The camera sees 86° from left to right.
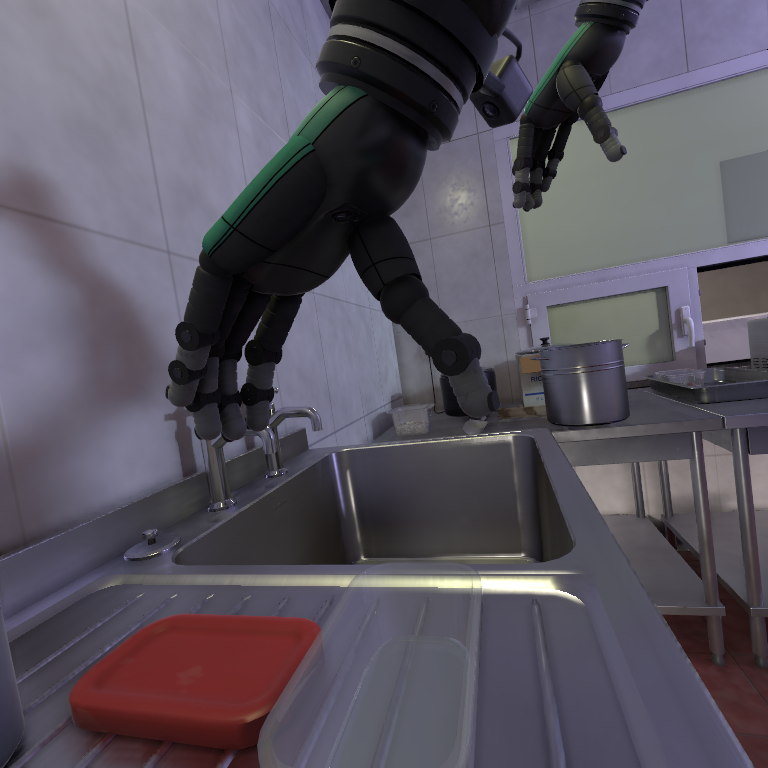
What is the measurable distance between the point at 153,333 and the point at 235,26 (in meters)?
0.908

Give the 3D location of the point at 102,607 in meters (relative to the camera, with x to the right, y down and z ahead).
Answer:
(-0.294, 0.234, 0.431)

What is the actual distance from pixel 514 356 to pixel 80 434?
1.890 m

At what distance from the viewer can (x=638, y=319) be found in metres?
1.943

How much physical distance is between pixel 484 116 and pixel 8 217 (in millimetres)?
562

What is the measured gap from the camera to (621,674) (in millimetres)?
249

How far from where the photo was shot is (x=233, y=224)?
0.162 m

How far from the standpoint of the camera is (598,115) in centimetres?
40.8

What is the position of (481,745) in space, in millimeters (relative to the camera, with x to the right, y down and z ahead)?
(52, 194, 222)

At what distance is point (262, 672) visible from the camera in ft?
0.919

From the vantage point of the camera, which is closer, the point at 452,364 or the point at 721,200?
the point at 452,364

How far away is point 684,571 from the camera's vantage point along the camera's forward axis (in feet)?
4.861

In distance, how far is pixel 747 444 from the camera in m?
1.229

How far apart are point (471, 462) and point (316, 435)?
467 mm

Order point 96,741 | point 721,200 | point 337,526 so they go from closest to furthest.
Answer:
1. point 96,741
2. point 337,526
3. point 721,200

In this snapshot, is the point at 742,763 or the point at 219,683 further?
the point at 219,683

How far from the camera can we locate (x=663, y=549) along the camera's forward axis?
5.392 feet

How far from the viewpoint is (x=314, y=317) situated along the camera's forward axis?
1287 millimetres

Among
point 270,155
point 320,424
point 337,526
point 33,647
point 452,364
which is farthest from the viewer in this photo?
point 270,155

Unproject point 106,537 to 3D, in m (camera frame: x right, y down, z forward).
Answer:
(-0.362, 0.200, 0.539)

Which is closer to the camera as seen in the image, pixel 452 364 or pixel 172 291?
pixel 452 364

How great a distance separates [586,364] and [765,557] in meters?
1.028

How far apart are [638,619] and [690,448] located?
1234 millimetres
